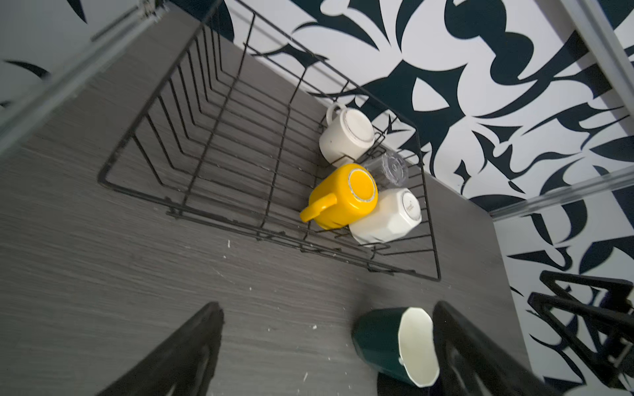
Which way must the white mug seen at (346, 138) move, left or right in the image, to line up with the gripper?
Left.
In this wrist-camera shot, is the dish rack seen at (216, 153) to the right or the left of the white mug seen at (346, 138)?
Left.
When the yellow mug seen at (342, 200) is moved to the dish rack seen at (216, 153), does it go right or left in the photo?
Left.
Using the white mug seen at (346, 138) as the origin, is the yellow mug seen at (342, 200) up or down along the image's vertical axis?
Down.
